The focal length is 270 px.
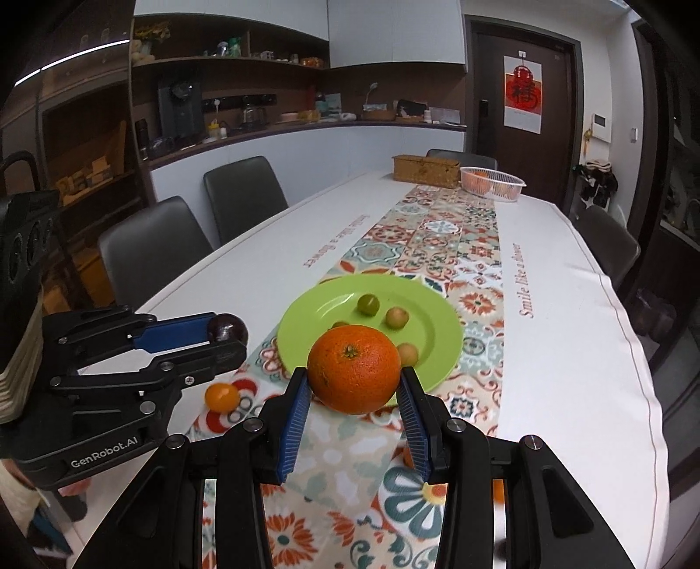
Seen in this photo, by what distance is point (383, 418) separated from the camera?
0.24 meters

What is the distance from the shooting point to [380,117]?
68.22 inches

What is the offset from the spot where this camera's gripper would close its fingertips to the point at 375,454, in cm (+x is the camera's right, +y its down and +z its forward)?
(1.8, 9.9, 8.4)

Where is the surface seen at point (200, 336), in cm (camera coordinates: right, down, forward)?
(-9.6, 2.2, 14.9)

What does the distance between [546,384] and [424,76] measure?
225.9 cm

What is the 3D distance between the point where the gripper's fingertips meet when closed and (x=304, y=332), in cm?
20.4

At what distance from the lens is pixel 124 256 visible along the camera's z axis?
1.992 feet

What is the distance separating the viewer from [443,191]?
87.6cm

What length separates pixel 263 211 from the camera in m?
1.11

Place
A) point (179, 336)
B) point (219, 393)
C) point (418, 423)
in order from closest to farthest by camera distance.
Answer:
point (418, 423) < point (179, 336) < point (219, 393)

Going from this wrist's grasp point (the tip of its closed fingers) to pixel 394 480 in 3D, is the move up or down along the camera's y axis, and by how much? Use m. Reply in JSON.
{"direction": "down", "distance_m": 0.115}

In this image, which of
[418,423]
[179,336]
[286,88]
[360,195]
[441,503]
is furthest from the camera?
[286,88]

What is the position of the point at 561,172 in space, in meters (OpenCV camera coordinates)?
(1.761, -1.098, 1.586)

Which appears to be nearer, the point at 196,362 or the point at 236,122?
the point at 196,362

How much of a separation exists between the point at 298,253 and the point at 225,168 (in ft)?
2.55

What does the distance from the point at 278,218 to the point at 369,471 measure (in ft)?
2.16

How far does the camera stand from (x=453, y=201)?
0.78 m

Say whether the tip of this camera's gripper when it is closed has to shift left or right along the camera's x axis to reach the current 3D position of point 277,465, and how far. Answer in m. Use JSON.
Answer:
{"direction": "left", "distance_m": 0.023}

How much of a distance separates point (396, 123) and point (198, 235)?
5.236ft

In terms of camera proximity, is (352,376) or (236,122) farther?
(236,122)

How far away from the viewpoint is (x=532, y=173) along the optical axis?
173.6 centimetres

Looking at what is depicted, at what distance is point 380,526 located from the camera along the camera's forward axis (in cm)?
15.8

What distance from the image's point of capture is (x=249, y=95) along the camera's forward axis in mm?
1309

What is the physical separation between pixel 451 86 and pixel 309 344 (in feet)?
7.24

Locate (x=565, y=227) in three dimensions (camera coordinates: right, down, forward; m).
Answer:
(0.683, -0.239, 0.648)

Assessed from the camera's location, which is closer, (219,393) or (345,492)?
(345,492)

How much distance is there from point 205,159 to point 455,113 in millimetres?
1761
